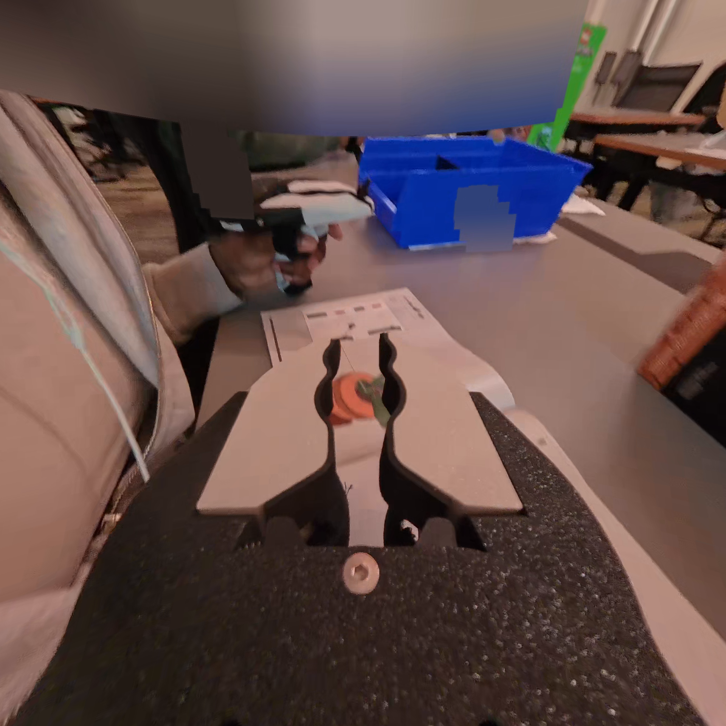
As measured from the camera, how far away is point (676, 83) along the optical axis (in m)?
2.058

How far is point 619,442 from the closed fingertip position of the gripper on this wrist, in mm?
220

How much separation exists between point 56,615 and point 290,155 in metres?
0.837

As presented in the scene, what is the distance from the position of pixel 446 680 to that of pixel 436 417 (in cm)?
5.3

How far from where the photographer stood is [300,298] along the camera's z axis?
1.170 ft

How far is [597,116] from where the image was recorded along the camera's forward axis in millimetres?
1721

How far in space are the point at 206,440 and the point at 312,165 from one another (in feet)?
2.645

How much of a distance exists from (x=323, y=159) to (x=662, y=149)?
5.601 feet

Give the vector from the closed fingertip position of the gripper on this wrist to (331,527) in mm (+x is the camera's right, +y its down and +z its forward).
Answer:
(-17, 105, 31)

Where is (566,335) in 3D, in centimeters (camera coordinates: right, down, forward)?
(21.3, -2.9, 31.9)

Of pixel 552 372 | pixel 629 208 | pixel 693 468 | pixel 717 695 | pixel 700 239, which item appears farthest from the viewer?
pixel 700 239

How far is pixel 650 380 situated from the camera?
0.270m

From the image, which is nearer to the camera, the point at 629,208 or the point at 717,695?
the point at 717,695

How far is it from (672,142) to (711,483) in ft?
7.263

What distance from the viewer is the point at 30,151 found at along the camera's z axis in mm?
146

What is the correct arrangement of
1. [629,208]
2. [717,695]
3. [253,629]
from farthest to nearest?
1. [629,208]
2. [717,695]
3. [253,629]

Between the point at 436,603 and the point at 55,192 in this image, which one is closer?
the point at 436,603

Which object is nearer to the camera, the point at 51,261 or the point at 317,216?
the point at 51,261

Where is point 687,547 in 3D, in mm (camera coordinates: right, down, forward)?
(187, 106, 175)

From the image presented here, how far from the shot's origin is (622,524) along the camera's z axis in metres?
0.184

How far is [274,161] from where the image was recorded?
721 mm

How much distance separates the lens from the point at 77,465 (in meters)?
0.153

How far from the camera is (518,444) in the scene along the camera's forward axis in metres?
0.077

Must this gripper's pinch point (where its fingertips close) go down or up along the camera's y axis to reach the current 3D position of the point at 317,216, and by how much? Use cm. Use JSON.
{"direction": "up", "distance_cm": 11.1}

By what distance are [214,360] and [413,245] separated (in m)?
0.332

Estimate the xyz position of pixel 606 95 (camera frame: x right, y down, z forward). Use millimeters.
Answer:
(3424, -3764, 4286)

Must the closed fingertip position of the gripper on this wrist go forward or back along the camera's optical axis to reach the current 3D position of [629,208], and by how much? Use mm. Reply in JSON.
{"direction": "forward", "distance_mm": 1801}
